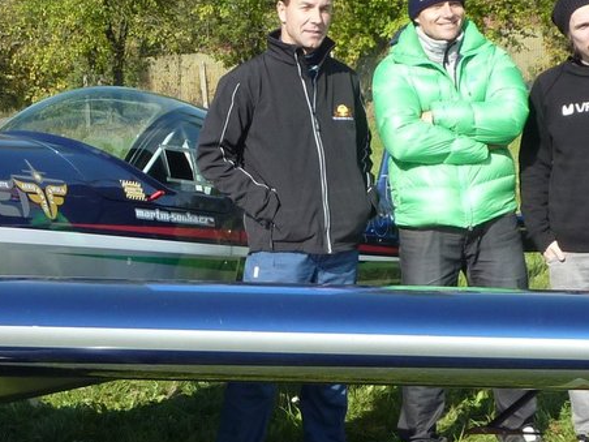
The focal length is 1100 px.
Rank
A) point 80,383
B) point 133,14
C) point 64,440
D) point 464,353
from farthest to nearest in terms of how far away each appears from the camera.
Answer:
point 133,14 → point 64,440 → point 80,383 → point 464,353

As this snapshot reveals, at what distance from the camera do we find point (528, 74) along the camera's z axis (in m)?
35.2

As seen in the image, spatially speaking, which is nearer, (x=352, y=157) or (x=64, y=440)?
(x=352, y=157)

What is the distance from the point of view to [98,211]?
13.3 feet

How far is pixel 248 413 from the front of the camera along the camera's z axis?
163 inches

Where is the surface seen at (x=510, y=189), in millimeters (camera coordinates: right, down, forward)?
(865, -122, 4678)

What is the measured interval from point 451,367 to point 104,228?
1807 mm

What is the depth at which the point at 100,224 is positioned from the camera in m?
4.04

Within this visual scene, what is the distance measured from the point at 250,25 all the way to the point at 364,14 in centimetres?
427

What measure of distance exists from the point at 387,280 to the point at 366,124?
1.34 meters

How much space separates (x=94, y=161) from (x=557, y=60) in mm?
29167

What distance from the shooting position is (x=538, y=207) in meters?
4.88

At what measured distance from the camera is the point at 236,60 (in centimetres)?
3029

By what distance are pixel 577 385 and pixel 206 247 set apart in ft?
7.11

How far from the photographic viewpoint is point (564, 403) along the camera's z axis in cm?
587

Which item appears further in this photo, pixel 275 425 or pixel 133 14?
pixel 133 14

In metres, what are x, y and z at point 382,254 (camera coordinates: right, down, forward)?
(0.42, 0.17, 5.49)

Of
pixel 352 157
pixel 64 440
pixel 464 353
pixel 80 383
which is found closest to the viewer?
pixel 464 353

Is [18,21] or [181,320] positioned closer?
[181,320]

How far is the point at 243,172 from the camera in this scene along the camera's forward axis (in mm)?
4099

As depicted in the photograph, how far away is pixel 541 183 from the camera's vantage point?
16.0 feet

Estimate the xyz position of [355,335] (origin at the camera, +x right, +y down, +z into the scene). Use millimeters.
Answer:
(142, 275, 2666)

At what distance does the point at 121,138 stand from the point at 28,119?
0.47 m
